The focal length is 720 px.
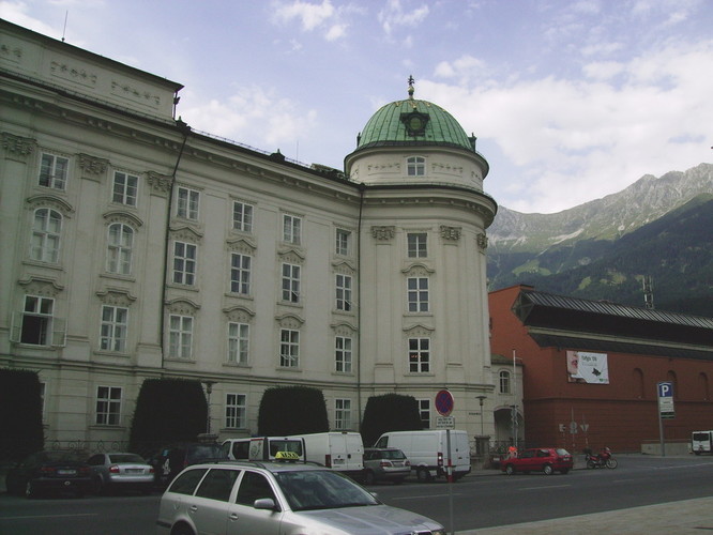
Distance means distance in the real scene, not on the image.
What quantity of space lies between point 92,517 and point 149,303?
2146cm

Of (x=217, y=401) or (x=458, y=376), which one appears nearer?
(x=217, y=401)

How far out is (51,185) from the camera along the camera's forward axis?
117 ft

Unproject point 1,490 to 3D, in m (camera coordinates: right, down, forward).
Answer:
(-13.13, 8.26, 26.72)

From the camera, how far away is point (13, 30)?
35.5 m

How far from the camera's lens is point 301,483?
34.0 ft

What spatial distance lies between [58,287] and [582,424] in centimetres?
4444

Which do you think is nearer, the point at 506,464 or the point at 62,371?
the point at 62,371

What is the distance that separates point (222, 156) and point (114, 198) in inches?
275

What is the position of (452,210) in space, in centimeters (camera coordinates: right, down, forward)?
(662, -396, 4988)

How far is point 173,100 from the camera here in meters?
41.3

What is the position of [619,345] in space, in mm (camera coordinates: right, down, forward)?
(25594, 7558, 70312)

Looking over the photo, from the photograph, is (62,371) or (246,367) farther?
(246,367)

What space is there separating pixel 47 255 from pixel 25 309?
2912mm

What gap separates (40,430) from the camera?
3094cm

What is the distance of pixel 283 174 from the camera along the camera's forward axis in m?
44.9

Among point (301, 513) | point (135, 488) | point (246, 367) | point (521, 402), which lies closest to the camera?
point (301, 513)

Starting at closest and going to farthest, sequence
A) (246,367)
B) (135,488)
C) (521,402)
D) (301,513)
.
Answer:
(301,513)
(135,488)
(246,367)
(521,402)

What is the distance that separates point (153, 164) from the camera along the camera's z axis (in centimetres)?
3972

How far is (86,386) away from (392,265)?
2174 centimetres

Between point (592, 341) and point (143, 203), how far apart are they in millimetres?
46254

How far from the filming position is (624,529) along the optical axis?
15.2 metres

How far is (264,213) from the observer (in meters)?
44.4
